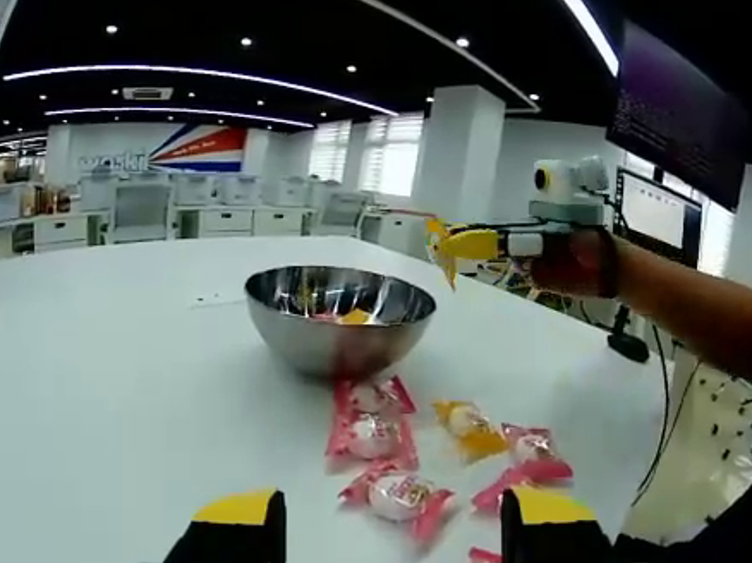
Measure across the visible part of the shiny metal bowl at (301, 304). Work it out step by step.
Actual size ≈ 15.5 cm
Opposite edges: (252, 315), (423, 330)
Apparent size = √((423 − 252)² + (330 − 315)²) = 172 px
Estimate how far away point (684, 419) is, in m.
1.92
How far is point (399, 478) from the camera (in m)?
0.23
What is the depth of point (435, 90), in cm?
419.7
